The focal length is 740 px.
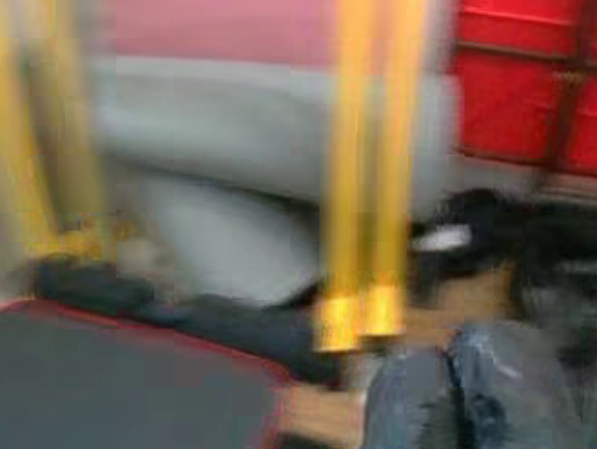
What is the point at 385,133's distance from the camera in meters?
1.08

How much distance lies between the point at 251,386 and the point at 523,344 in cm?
47.8

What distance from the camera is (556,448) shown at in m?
0.07

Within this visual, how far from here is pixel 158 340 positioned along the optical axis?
58.6cm

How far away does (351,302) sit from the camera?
114.1 centimetres

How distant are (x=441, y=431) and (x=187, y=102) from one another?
1.04m

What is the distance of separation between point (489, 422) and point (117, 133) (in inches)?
40.80

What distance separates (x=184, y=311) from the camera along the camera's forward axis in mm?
614

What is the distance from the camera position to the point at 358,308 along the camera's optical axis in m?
1.15

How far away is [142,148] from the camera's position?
1072 millimetres

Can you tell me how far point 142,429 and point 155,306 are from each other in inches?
5.19

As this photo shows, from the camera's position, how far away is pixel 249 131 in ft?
3.54

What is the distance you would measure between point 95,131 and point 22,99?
5.06 inches

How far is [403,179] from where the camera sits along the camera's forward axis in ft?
3.60

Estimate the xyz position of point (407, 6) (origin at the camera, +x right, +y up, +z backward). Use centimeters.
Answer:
(14.6, 28.8, -96.7)

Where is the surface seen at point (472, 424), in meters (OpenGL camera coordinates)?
(0.018, -0.020, -0.072)

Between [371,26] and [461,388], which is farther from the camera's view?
[371,26]

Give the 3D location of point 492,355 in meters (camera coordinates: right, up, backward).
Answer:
(0.021, -0.014, -0.079)
